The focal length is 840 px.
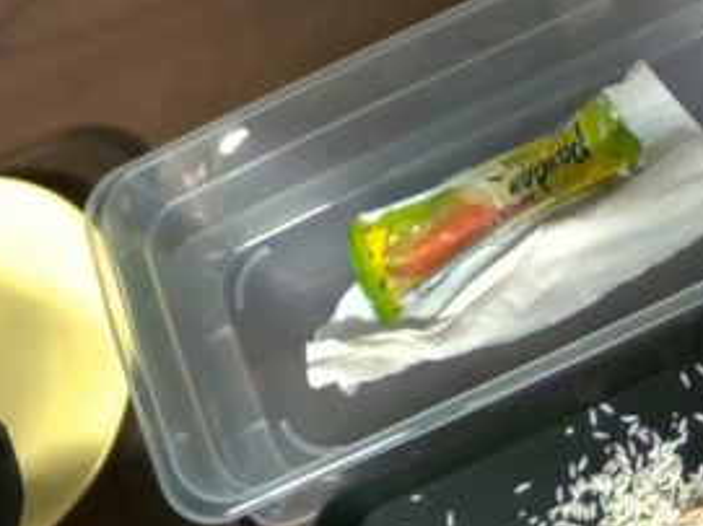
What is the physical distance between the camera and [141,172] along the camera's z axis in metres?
0.315

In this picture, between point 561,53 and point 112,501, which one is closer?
point 561,53

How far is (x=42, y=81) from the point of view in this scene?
0.462m

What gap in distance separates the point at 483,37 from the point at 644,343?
14.4 centimetres

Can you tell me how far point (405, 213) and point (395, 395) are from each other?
7.9 centimetres

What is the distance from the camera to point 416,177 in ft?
1.269

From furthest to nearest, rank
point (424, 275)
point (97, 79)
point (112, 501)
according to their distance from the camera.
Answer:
1. point (97, 79)
2. point (112, 501)
3. point (424, 275)

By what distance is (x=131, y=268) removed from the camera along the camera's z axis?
0.316 meters

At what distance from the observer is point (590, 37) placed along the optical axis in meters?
0.358

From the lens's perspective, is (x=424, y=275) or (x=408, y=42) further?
(x=424, y=275)

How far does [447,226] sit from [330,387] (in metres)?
0.089

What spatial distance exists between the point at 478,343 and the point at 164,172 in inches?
5.67

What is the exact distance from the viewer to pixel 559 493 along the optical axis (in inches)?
13.72

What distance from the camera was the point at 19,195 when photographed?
426 millimetres

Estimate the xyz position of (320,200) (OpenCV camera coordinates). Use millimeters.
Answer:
(-14, -29, 392)

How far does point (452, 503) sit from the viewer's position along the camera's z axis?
1.171 feet

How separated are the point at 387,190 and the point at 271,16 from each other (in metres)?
0.126

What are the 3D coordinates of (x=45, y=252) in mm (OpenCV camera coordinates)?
(-149, -6, 428)

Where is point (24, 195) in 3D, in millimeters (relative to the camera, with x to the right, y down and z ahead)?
(-159, -34, 425)

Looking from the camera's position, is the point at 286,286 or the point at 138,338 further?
the point at 286,286

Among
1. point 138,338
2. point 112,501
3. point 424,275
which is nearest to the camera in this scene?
point 138,338

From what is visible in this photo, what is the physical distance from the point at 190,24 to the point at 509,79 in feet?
0.607

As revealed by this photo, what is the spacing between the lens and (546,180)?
0.358m
